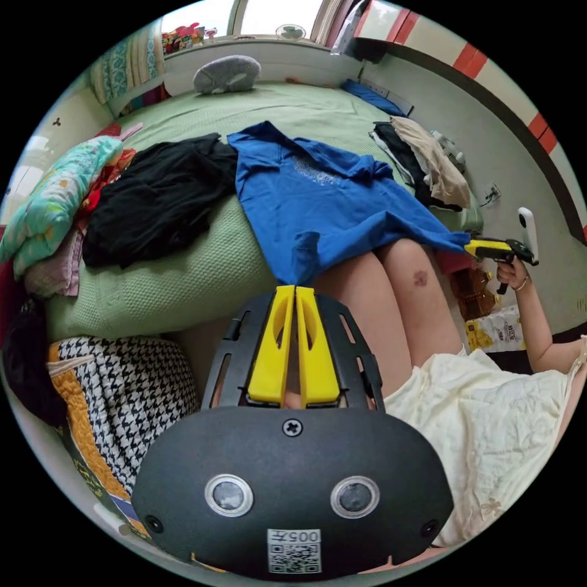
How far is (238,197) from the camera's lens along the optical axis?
33.7cm

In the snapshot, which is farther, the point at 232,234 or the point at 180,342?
the point at 180,342

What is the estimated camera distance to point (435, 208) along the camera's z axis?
0.47 metres

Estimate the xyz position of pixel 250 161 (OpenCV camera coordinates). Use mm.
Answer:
(-122, -353, 358)

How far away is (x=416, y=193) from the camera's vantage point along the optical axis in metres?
0.44

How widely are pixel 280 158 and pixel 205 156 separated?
0.668 ft

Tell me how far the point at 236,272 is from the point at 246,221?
12.0 centimetres

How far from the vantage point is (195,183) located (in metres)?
0.30

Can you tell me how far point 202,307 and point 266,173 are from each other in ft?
1.18

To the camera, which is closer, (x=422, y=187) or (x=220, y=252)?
(x=220, y=252)

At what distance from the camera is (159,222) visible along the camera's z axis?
0.26 metres

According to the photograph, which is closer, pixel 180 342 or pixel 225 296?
pixel 225 296

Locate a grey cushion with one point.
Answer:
[226,65]

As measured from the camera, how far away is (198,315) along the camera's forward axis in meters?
0.35

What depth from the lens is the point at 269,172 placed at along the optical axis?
0.37m

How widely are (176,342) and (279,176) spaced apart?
0.81 m

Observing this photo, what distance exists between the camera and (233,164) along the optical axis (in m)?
0.34

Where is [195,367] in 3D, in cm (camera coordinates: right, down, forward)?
(-47.7, 33.8, 68.3)

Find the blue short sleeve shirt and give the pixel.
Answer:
(324, 202)

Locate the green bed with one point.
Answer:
(202, 274)

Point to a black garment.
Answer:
(153,202)
